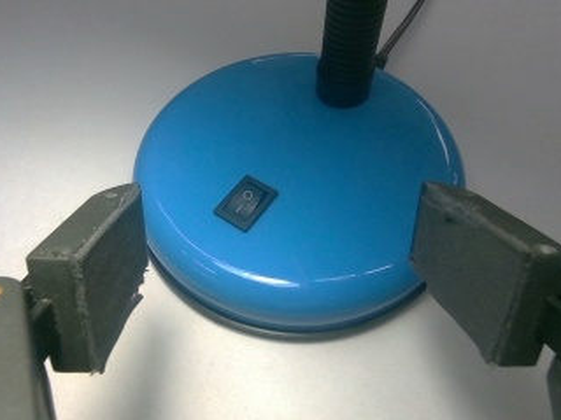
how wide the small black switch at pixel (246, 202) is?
0.019 meters
